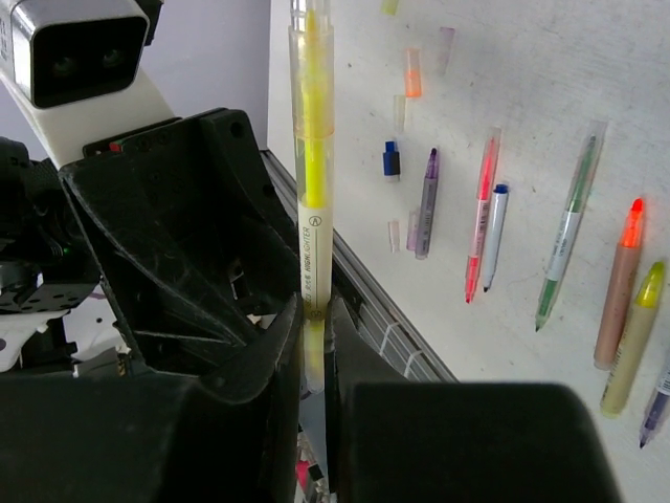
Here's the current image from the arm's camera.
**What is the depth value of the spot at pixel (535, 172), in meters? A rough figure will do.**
Roughly 0.28 meters.

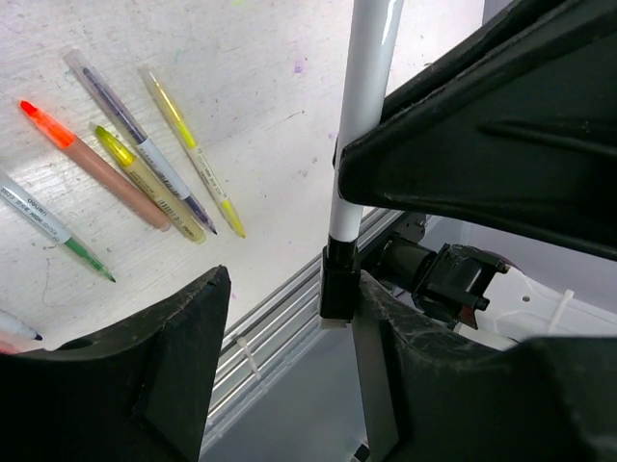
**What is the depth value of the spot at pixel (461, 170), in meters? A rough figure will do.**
Roughly 0.09 meters.

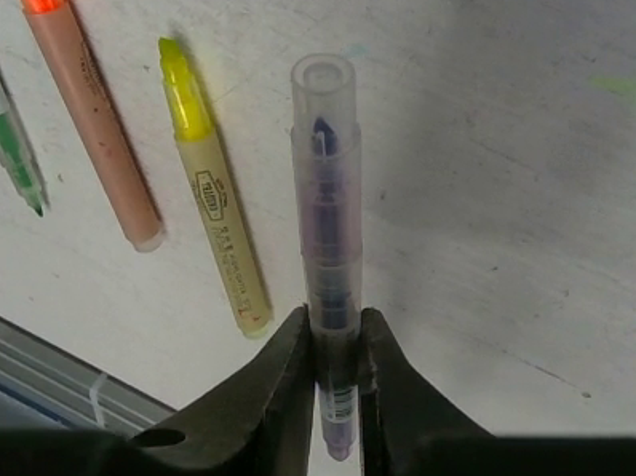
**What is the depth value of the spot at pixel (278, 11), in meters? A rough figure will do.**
Roughly 0.14 meters.

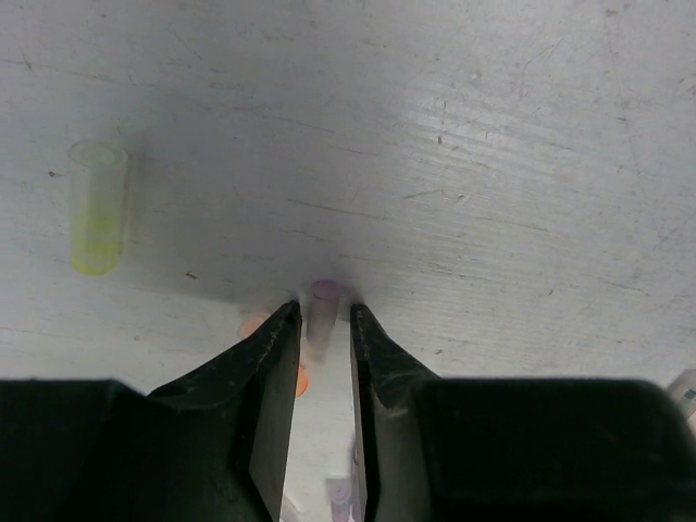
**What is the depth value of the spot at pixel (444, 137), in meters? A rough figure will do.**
Roughly 0.11 meters.

